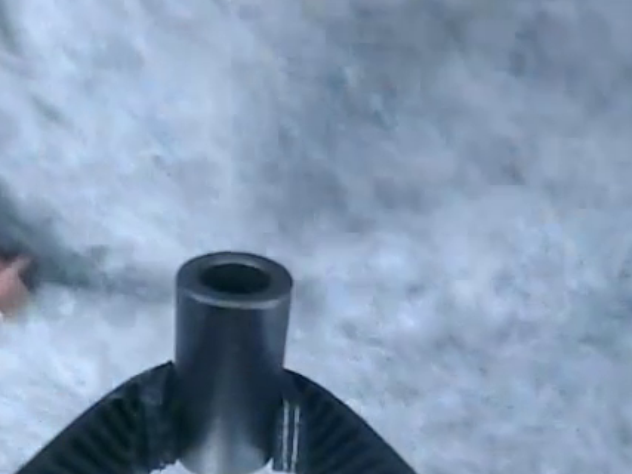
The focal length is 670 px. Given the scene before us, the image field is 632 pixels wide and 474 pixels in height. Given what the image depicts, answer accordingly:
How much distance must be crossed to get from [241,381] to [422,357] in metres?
0.074

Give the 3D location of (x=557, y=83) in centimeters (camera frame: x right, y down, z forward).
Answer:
(4.9, -3.1, 14.4)

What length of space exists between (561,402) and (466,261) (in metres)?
0.050

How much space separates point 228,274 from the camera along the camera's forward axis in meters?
0.115

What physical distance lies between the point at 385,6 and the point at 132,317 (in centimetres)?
9.1

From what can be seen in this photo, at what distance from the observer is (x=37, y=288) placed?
0.156m

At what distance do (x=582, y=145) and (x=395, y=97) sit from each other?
0.138ft

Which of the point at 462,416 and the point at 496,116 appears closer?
the point at 496,116

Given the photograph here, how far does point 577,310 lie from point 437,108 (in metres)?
0.063

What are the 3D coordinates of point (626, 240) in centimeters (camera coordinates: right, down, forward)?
(7.1, 0.1, 15.9)

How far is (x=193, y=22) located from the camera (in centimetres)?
13.4

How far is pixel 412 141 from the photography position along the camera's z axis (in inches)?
5.79

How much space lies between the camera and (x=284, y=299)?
0.108 meters

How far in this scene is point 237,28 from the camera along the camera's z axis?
0.135m

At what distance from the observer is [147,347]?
0.539 ft

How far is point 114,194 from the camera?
0.484 feet

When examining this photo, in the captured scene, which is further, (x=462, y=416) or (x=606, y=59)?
(x=462, y=416)

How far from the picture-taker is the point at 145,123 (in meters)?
0.141

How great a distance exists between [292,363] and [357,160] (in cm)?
5.5

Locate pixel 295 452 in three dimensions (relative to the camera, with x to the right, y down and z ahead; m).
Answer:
(-0.004, 0.038, 0.115)
